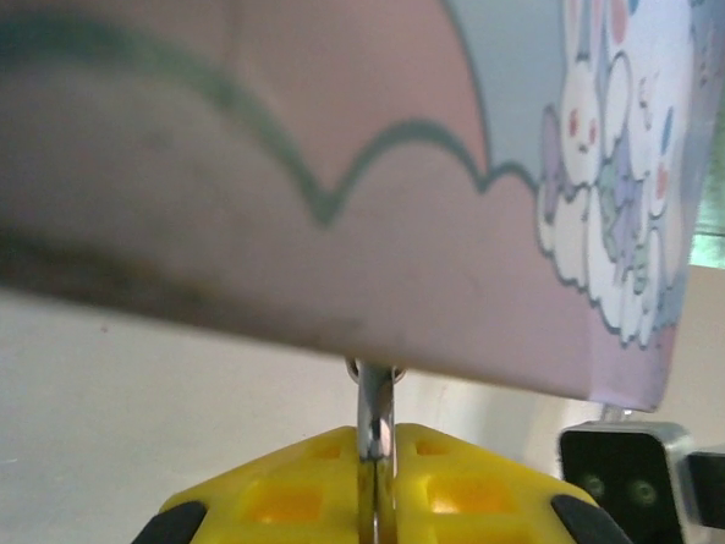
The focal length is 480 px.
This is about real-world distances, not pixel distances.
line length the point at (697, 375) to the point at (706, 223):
36.7 cm
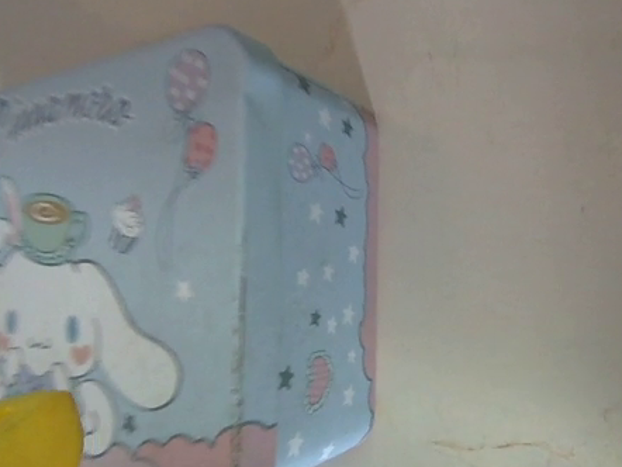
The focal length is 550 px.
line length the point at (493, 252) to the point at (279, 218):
7.2 cm
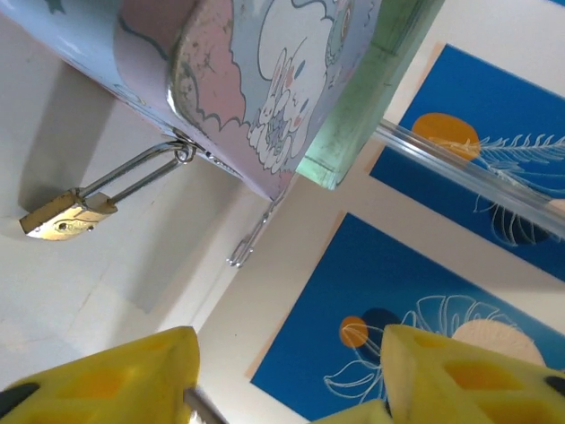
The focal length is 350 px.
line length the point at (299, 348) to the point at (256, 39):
70.0 cm
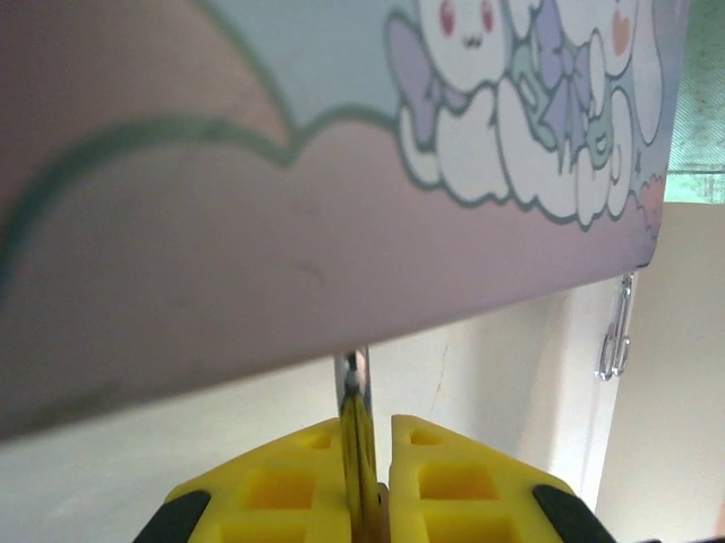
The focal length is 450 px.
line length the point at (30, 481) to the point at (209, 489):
4.1 cm
